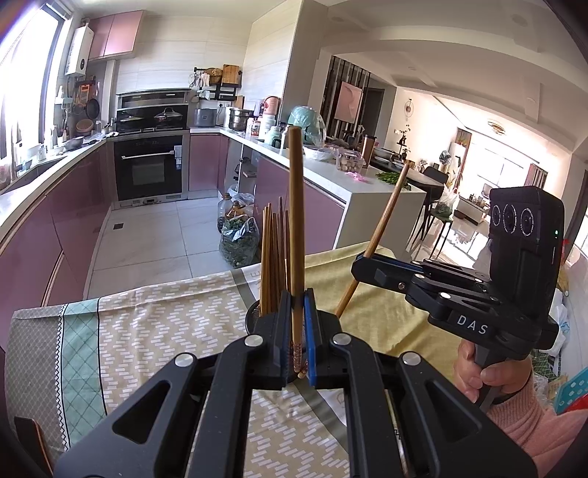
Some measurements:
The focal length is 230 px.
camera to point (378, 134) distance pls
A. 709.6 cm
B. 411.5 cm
B.
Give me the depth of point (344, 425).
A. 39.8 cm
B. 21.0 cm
B.
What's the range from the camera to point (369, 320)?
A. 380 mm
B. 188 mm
A.
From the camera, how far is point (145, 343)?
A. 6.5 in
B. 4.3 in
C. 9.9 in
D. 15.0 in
C.
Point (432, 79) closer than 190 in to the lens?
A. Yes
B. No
A.
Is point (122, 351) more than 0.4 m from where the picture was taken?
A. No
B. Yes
A.
